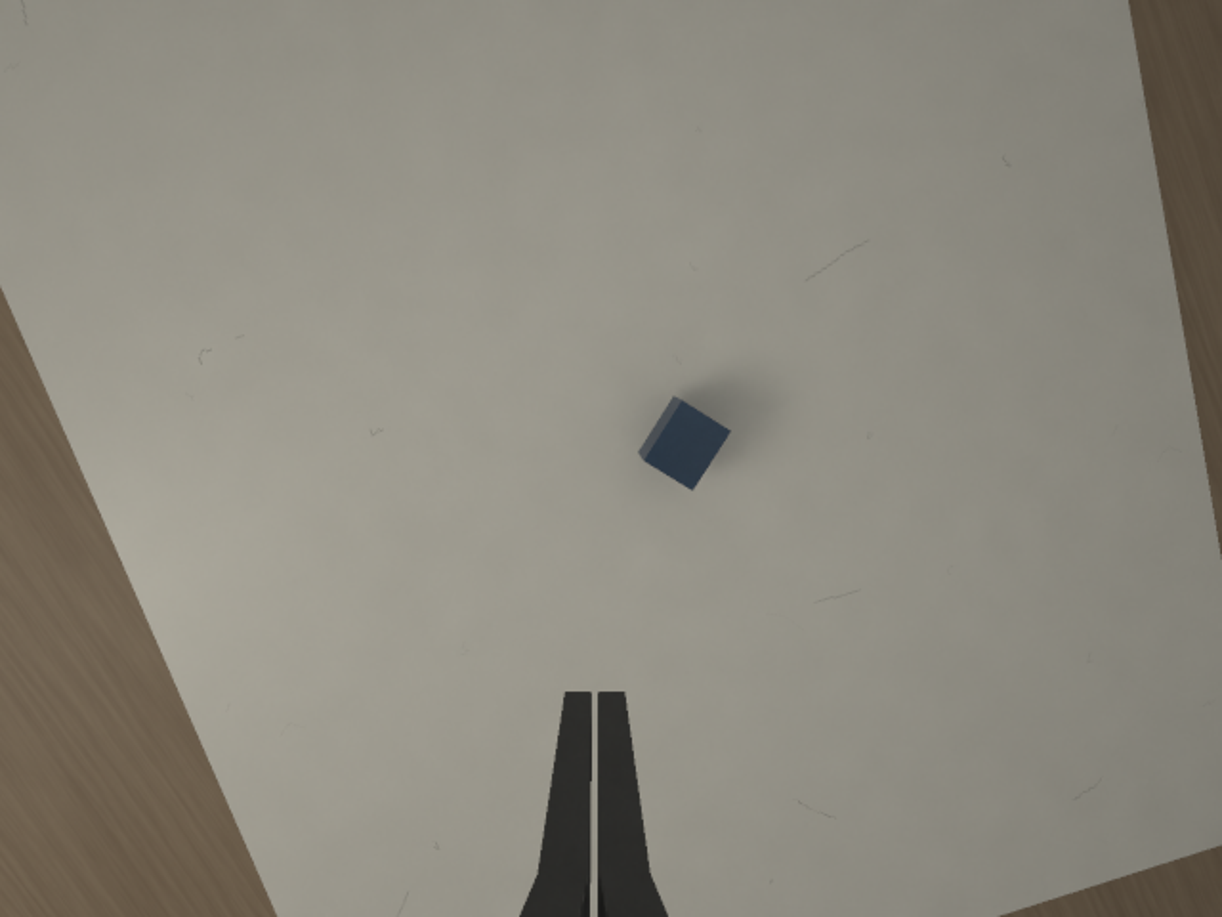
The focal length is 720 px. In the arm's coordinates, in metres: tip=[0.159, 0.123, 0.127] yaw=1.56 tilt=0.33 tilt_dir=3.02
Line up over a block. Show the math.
Block: pixel (684, 444)
Going straight down, the gripper lands at: (578, 492)
Gap right in the image ~ 0.039 m
Gap up in the image ~ 0.022 m
Image right, in the arm's axes = (cos(yaw), sin(yaw)) = (cos(1.56), sin(1.56)) = (0.011, 1.000)
Image up, in the arm's axes = (-sin(yaw), cos(yaw)) = (-1.000, 0.011)
Move = gap right * image right + gap up * image up = 0.039 * (0.011, 1.000) + 0.022 * (-1.000, 0.011) = (-0.022, 0.039) m
Target = tip + move = (0.159, 0.123) + (-0.022, 0.039) = (0.137, 0.162) m
Length of the move = sqrt((-0.022)**2 + 0.039**2) = 0.045 m
Already lined up (within 0.02 m)? 0.045 >= 0.02, so no
